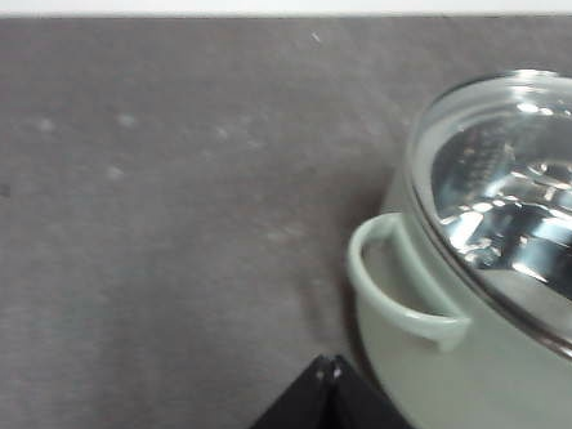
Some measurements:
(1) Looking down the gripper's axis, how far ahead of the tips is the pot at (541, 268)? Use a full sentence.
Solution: Ignoring sideways offset, the pot at (541, 268) is ahead of the fingertips along the gripper's axis by 28.5 cm.
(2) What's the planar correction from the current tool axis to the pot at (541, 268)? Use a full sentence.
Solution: The sideways and vertical offset from the gripper's axis to the pot at (541, 268) is 15.6 cm right and 8.7 cm down.
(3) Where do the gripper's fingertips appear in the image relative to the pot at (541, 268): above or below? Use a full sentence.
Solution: In the image, the gripper's fingertips are below the pot at (541, 268).
